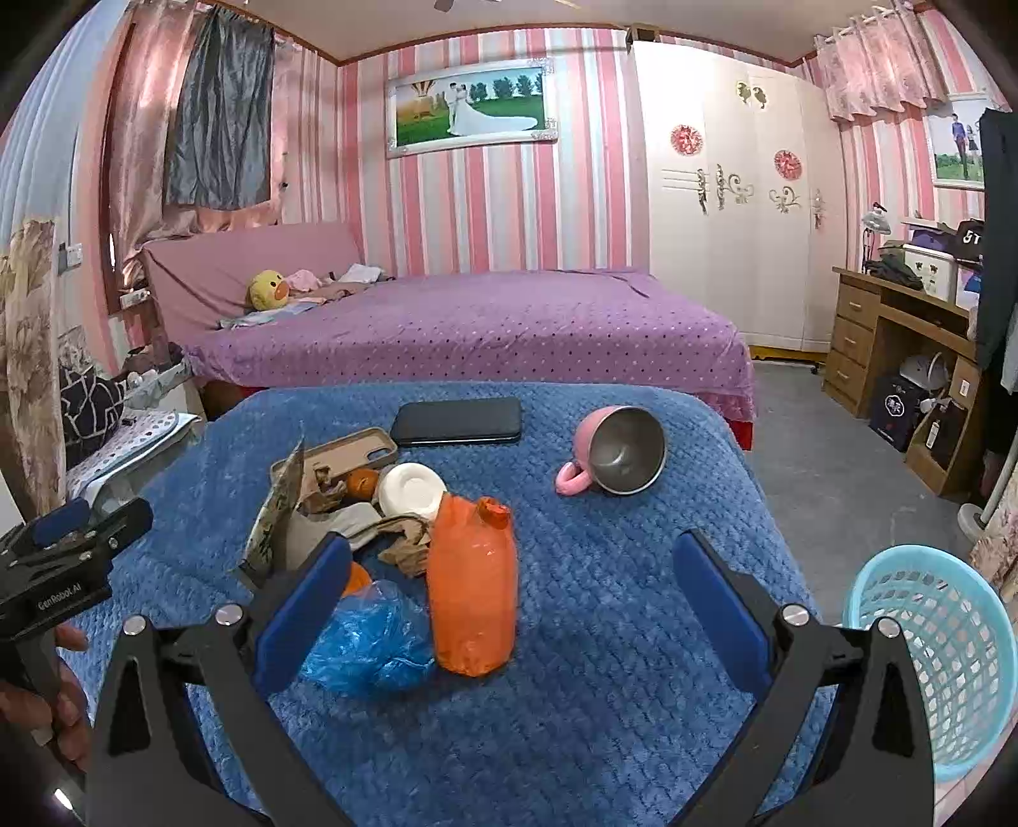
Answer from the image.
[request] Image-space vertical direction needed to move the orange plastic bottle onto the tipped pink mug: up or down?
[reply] up
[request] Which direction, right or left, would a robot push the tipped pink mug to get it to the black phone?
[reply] left
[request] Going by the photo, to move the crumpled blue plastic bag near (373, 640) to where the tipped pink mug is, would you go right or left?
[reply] right
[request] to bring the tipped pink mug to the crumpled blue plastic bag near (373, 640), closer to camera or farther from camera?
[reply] closer
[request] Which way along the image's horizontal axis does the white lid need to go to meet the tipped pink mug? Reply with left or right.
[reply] right
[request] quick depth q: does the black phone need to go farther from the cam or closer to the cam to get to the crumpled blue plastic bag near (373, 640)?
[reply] closer
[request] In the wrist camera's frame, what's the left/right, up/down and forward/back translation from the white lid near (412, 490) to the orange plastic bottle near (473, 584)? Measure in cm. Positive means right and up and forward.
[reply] (+5.7, -4.8, -7.9)
